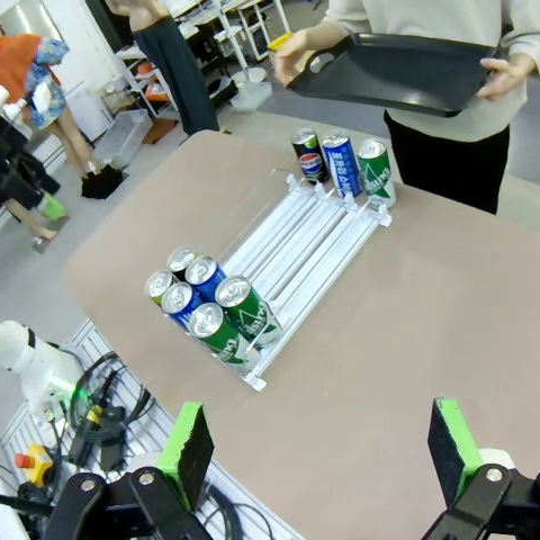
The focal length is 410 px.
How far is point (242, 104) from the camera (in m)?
2.803
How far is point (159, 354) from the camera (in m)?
0.698
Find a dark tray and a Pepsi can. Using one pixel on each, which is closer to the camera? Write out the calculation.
Dark tray: at (426, 75), depth: about 65.6 cm
Pepsi can: at (205, 275), depth: about 57.8 cm
Compare the depths: 57.8 < 65.6
Closer: Pepsi can
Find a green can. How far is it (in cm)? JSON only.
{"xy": [375, 165], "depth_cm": 66.5}
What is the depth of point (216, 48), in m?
2.718
